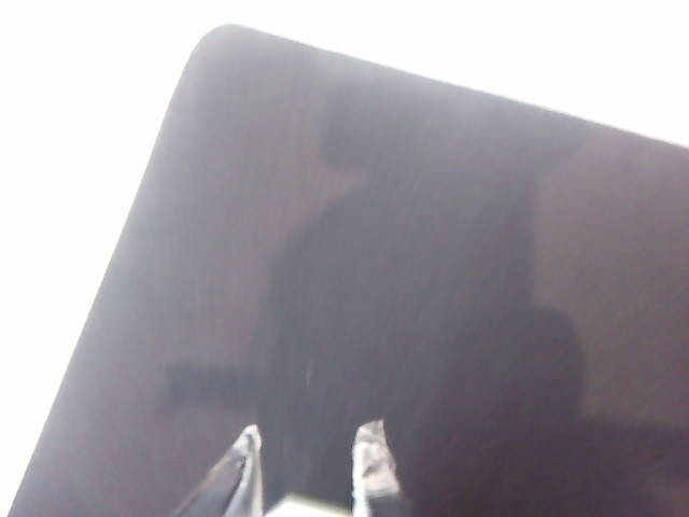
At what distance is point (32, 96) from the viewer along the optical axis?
223 millimetres

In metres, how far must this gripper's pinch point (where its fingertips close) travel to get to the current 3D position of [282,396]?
0.078

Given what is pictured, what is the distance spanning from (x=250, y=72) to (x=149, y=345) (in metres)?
0.112

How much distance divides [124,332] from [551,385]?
0.155 meters

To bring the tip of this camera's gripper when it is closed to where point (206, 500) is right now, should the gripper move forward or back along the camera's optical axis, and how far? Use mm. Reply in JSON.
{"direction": "back", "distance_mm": 17}

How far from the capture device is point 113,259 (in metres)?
0.196

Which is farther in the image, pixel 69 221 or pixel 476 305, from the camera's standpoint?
pixel 69 221

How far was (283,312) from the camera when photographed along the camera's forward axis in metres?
0.175

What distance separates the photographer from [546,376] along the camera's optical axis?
0.492ft

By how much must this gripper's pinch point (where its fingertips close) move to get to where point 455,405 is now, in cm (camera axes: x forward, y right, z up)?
(6.1, 4.2, -0.8)

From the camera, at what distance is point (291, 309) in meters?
0.174

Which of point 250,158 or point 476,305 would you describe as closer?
point 476,305

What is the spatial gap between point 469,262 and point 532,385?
0.139 ft

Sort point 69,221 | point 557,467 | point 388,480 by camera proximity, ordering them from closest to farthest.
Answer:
point 388,480, point 557,467, point 69,221

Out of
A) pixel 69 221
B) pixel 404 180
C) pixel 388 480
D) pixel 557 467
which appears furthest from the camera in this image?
pixel 69 221

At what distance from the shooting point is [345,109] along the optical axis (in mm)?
178

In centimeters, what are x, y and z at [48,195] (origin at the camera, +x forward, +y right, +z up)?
(21.3, -13.2, 2.8)

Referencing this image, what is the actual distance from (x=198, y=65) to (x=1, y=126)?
0.105 m

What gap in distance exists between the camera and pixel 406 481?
0.515 ft

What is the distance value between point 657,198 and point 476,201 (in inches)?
2.07

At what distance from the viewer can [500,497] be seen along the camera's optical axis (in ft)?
0.490

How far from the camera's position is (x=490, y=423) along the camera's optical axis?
0.500ft

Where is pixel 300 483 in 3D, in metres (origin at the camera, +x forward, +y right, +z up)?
(0.166, -0.018, -0.075)

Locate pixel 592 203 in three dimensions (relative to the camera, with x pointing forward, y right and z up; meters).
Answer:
(0.152, 0.074, 0.018)

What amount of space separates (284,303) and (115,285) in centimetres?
7.2

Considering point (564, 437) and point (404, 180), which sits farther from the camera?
point (404, 180)

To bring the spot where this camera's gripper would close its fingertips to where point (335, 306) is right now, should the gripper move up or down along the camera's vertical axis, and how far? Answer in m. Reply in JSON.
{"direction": "up", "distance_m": 0.022}
